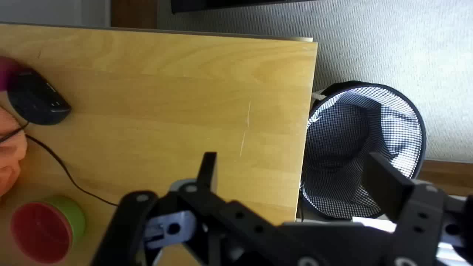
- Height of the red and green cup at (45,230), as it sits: 47 millimeters
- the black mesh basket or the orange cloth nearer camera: the orange cloth
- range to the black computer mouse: 353 millimeters
